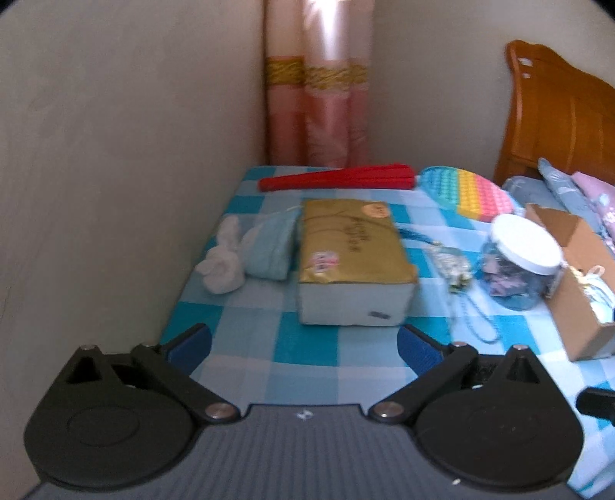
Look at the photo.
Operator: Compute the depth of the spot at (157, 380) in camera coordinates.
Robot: I'd estimate 2.8 inches.
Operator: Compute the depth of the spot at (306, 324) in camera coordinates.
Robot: I'd estimate 10.0 inches.
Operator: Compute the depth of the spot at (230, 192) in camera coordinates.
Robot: I'd estimate 17.4 inches.
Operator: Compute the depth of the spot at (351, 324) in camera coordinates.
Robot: I'd estimate 10.0 inches.
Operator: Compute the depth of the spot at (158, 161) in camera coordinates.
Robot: I'd estimate 8.8 inches.
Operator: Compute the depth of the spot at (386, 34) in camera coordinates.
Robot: I'd estimate 32.6 inches.
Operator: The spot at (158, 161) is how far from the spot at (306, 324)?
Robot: That's roughly 7.9 inches.
